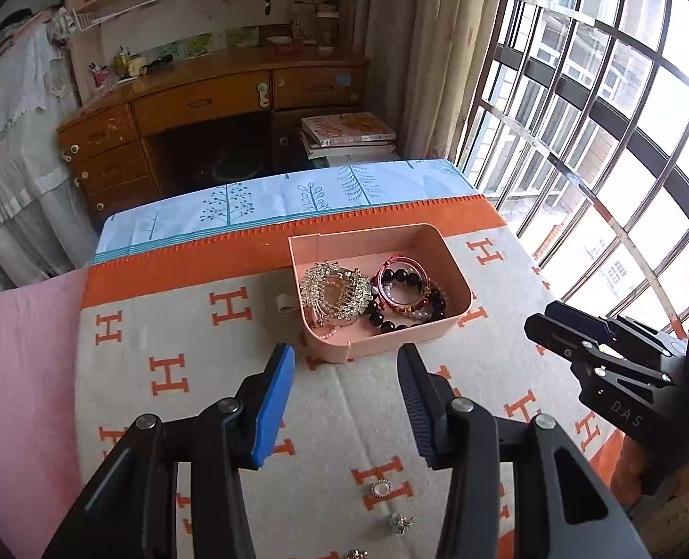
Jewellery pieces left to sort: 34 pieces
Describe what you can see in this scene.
An open box of bracelets and beads sits on a patterned cloth, with a few small shiny pieces of jewellery lying nearer the camera. Black gripper jaws reach in from the bottom, and another black device is held at the right. Behind are a wooden desk, a stack of books, curtains and a barred window.

From where this photo was taken, how far away is the spot at pixel (119, 152)?
about 29 in

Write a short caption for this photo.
A gripper faces an open box of jewellery on a patterned cloth.

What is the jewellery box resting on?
A cloth with orange H shapes

does the pink box at (416, 243) exceed 7 in in distance from the camera
(Y/N)
Y

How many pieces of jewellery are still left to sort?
34 pieces

closer one? the blue tree-print cloth at (260, 201) / the point at (338, 292)
the point at (338, 292)

From the camera's point of view, which is nearer: the spot at pixel (443, 129) or the orange-and-cream H-pattern blanket at (176, 370)?
the orange-and-cream H-pattern blanket at (176, 370)

